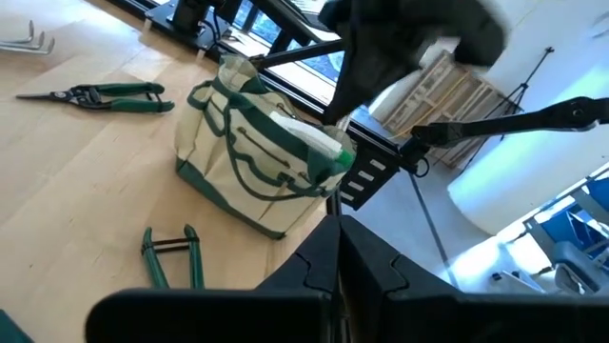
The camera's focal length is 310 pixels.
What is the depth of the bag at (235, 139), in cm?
34.3
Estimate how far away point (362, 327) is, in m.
0.075
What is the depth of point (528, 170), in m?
2.876
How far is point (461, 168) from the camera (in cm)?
398.6
